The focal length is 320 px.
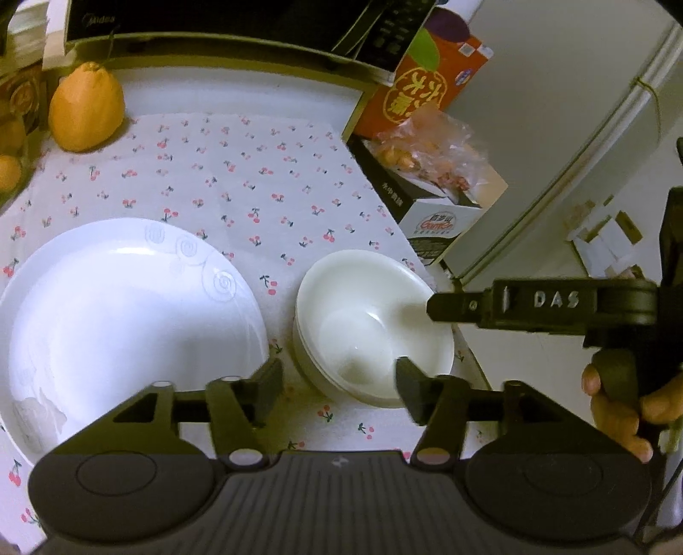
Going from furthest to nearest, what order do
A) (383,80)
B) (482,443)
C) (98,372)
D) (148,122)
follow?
(383,80) → (148,122) → (482,443) → (98,372)

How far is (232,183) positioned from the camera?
11.93 inches

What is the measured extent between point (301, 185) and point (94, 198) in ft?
0.747

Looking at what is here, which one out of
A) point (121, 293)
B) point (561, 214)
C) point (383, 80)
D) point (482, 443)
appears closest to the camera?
point (121, 293)

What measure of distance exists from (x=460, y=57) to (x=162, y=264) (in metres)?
0.716

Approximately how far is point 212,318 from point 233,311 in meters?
0.017

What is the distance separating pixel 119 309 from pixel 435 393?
20.2 centimetres

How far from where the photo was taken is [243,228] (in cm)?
27.6

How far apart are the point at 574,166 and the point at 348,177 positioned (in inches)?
21.25

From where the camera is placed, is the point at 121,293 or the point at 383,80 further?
the point at 383,80

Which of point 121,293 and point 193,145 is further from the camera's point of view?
point 193,145

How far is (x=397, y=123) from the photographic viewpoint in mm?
678

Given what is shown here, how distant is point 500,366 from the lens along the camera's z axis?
31.58 inches

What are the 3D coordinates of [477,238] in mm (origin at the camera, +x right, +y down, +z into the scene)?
(371, -137, 783)

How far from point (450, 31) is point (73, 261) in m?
0.565

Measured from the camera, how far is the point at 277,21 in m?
0.263

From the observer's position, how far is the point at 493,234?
0.742 metres

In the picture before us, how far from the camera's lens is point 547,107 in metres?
0.518

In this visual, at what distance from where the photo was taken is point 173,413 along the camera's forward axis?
7.6 cm

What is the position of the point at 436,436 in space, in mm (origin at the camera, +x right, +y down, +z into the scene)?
(23, 35, 66)

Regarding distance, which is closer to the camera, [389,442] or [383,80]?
[389,442]

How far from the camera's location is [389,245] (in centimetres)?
34.1

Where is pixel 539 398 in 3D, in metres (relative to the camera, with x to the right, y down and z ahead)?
(0.061, 0.033, 0.077)
